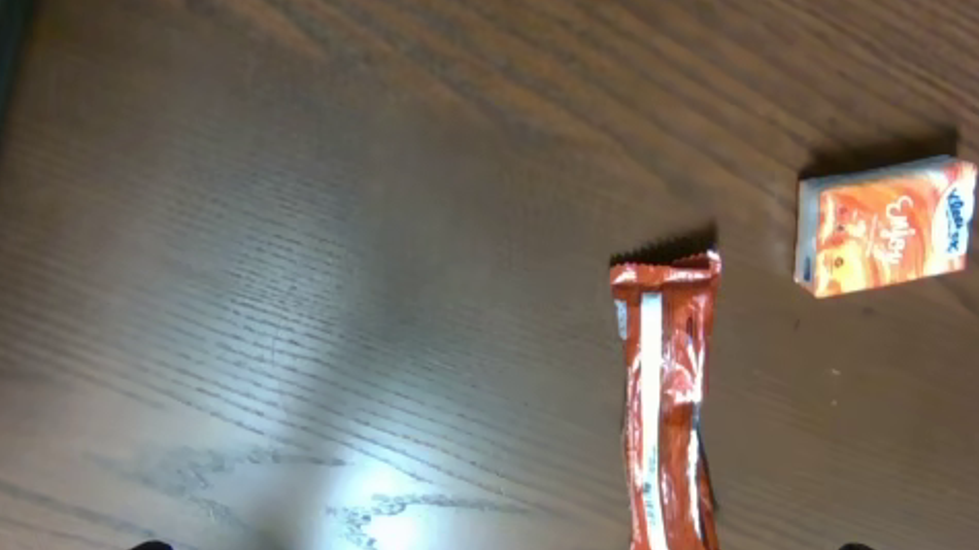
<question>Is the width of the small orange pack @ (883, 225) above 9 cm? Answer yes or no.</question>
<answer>No.</answer>
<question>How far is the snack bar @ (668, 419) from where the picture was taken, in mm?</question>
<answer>338</answer>
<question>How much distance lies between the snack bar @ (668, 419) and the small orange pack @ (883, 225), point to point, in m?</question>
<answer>0.132</answer>
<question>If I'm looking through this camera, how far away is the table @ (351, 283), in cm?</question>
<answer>31.4</answer>
